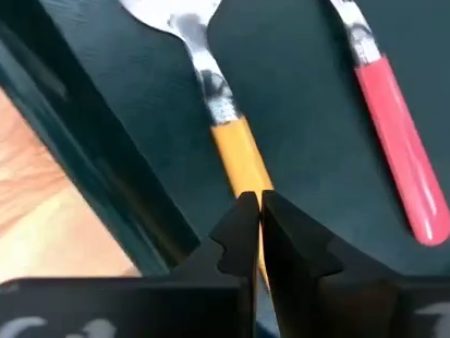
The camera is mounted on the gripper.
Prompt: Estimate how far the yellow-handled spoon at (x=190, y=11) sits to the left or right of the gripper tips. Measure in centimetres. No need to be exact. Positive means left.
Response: 2

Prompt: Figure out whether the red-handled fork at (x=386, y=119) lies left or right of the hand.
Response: right

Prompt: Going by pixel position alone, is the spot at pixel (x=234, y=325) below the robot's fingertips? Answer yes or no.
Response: Yes.

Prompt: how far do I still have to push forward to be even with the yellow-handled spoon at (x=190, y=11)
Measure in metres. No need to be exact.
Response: 0.04

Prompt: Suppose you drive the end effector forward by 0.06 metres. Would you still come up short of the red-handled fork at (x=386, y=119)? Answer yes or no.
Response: No.

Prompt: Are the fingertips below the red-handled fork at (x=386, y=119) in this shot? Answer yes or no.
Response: Yes.

